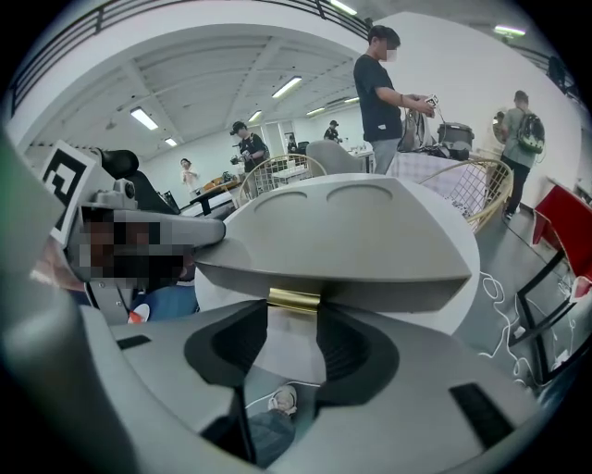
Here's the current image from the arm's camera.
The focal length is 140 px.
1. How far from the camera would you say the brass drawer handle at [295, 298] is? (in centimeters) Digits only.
10.3
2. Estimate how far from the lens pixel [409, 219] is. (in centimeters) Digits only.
10.9
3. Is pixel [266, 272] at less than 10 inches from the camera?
Yes
